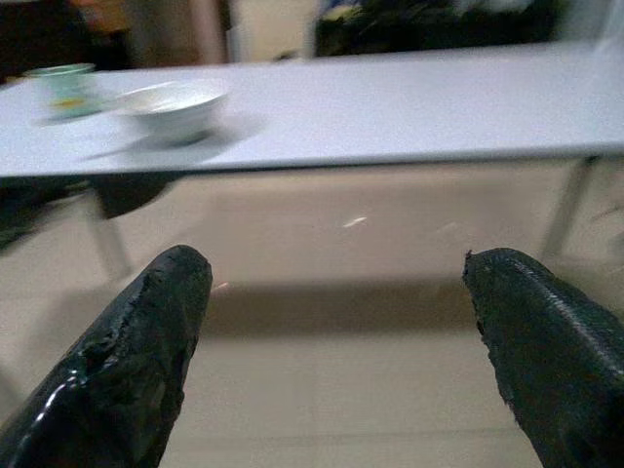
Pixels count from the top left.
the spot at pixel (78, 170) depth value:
19.8 in.
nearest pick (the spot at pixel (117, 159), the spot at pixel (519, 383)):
The spot at pixel (519, 383).
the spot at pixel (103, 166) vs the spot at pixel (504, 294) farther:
The spot at pixel (103, 166).
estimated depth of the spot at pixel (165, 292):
3.0 in.
